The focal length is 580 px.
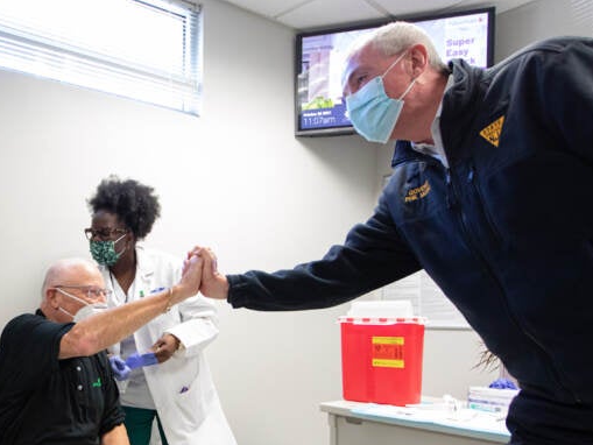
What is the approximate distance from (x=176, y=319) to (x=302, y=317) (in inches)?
57.8

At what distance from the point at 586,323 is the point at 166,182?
7.81 ft

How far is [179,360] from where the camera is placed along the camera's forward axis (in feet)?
7.77

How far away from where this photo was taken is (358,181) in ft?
13.9

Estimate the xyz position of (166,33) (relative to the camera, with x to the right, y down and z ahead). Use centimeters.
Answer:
(-74, -107, 325)

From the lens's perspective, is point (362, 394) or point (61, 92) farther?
point (61, 92)

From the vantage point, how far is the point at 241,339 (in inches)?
135

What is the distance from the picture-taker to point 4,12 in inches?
104

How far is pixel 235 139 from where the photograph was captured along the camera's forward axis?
3.52 metres

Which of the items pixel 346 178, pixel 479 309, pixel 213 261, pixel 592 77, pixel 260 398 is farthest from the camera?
pixel 346 178

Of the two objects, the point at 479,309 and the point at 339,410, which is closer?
the point at 479,309

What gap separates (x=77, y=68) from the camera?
2.87m

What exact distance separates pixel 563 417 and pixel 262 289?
0.89 metres

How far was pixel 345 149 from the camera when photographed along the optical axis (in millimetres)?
4143

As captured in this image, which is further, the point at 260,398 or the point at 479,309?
the point at 260,398

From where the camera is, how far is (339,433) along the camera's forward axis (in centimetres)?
220

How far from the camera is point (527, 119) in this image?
120 centimetres

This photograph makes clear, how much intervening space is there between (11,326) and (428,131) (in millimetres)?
1373

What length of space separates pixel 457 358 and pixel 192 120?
87.3 inches

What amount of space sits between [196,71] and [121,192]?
1.09 meters

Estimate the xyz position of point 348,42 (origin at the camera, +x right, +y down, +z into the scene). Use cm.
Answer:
(33, -115, 378)

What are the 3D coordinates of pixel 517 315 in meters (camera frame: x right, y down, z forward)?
(0.46, 0.19, 1.26)

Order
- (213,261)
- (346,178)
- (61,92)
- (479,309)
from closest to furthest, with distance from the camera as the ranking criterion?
1. (479,309)
2. (213,261)
3. (61,92)
4. (346,178)
